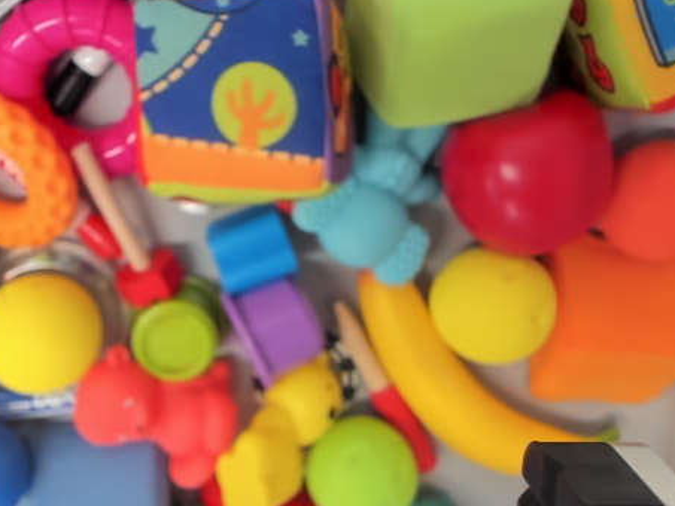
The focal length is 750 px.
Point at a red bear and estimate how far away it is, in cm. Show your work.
Location: (154, 412)
Endpoints: (92, 368), (233, 439)
Apparent span = √((233 − 92)² + (439 − 368)²) = 158 px
True span ≈ 8.5 cm
Depth = focal length × true span / apparent span = 750 × 8.5 / 158 = 40.3 cm
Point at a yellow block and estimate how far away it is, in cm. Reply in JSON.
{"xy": [638, 3], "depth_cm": 31.6}
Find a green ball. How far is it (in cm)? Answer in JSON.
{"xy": [361, 472], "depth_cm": 40.6}
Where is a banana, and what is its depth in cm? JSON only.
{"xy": [444, 383], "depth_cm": 41.0}
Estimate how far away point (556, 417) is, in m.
0.452
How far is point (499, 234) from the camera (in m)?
0.363
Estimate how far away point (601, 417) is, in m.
0.453
